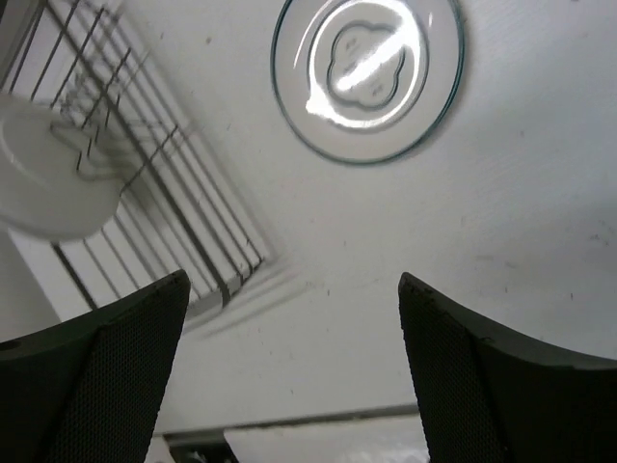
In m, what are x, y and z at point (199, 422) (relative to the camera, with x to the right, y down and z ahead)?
(-0.202, 0.342, 0.691)

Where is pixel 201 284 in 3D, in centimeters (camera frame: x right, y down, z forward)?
(-15.7, 6.9, 55.6)

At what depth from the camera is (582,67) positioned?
0.901 feet

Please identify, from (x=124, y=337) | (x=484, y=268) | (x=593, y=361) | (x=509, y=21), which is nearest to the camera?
(x=593, y=361)

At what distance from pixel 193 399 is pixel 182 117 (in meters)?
0.489

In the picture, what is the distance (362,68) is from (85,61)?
27.9cm

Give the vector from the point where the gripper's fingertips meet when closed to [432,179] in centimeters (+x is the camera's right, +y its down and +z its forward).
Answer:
(12.2, -7.0, 20.3)

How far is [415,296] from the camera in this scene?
0.407 ft

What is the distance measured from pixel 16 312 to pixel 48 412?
3.270 ft

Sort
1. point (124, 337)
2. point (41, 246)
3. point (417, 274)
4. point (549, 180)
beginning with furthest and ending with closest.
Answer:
1. point (41, 246)
2. point (417, 274)
3. point (549, 180)
4. point (124, 337)

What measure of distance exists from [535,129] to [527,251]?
0.104 meters

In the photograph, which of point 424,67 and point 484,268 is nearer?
point 424,67

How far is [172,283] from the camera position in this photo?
131 mm

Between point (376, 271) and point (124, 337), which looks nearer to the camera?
point (124, 337)

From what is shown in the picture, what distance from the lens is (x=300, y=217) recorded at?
43.7 centimetres

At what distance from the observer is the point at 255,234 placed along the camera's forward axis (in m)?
0.478

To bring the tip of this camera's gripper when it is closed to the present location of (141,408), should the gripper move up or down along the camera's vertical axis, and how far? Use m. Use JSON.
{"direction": "down", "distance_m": 0.032}

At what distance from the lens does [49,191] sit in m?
0.430

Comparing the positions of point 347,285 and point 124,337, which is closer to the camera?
point 124,337

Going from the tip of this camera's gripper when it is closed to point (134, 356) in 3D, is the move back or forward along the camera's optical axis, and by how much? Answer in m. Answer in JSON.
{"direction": "back", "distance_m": 0.047}

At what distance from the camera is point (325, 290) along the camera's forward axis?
0.454 metres

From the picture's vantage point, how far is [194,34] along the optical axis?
16.82 inches

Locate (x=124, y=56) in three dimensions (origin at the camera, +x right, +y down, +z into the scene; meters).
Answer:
(-0.240, -0.236, 0.487)

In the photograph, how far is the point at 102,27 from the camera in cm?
49.1

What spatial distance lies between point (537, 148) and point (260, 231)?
12.01 inches

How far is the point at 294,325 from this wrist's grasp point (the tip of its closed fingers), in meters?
0.361

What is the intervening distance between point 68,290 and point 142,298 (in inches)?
31.47
